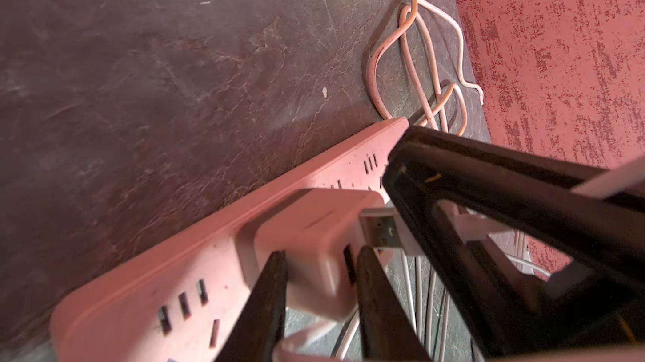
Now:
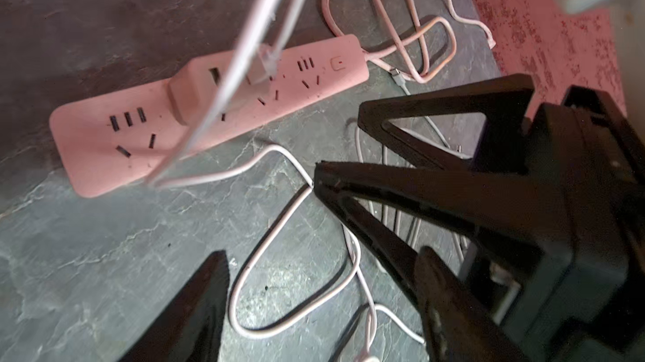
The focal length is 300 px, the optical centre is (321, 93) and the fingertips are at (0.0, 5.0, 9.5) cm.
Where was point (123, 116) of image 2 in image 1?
[178, 301]
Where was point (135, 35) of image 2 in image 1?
[176, 135]
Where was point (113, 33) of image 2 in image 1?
[147, 136]
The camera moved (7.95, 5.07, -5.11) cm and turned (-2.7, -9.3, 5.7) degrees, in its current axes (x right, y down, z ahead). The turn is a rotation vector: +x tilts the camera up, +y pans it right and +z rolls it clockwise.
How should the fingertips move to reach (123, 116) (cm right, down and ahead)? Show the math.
Match in image 1: (178, 301)
Lens distortion: small
Corrected for the turn = (178, 301) rotated by (2.7, 9.3, -5.7) degrees = (256, 280)
Parallax in y = 280 - 116 = 164 px
Pixels from centre = 280 - 93 = 187 px
Depth = (focal length * move down - pixels from centre * move ahead) / parallax = (300 * 5.07 - 187 * (-5.11)) / 164 = (1521 - (-955.57)) / 164 = 2476.57 / 164 = 15.1 cm
Right of the camera = (x - centre x) * depth / focal length = (123 - 321) * 15.1 / 300 = -10.0 cm
Down from the camera = (y - centre y) * depth / focal length = (116 - 93) * 15.1 / 300 = 1.2 cm
From the fingertips = (right, down, depth) - fingertips = (-10.0, 1.2, 15.1) - (0.0, 5.0, 9.5) = (-10.0, -3.8, 5.6) cm
Would closing now pinch that exact spot? no
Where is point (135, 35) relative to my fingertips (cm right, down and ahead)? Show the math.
Match in image 1: (176, 135)
Lens distortion: small
Corrected for the turn = (176, 135) rotated by (2.7, 9.3, -5.7) degrees = (237, 130)
Parallax in x = 237 - 135 = 102 px
Pixels from centre = 237 - 321 = -84 px
Depth = (focal length * move right - pixels from centre * move ahead) / parallax = (300 * 7.95 - (-84) * (-5.11)) / 102 = (2385 - 429.24) / 102 = 1955.76 / 102 = 19.2 cm
Right of the camera: about -11.9 cm
Down from the camera: about -3.5 cm
From the fingertips = (right, down, depth) - fingertips = (-11.9, -3.5, 19.2) - (0.0, 5.0, 9.5) = (-11.9, -8.5, 9.7) cm
Would closing now pinch that exact spot? no
